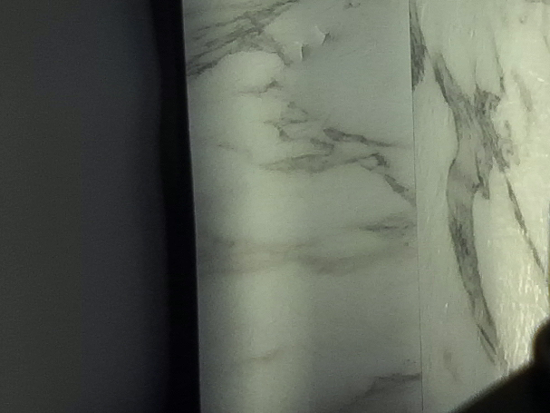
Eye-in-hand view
sensor-to-point (507, 270) distance ... 62.8 cm
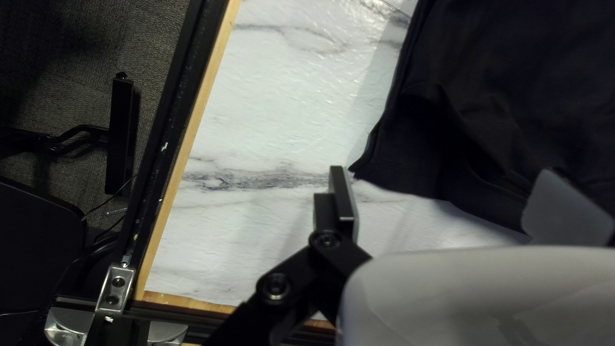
sensor-to-black rail @ (170, 121) distance ... 23.8 cm
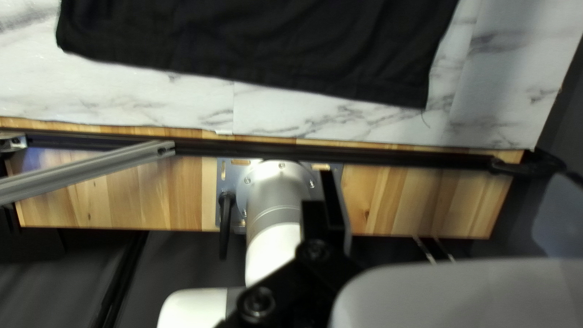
sensor-to-hem @ (237, 76) distance ... 48.8 cm
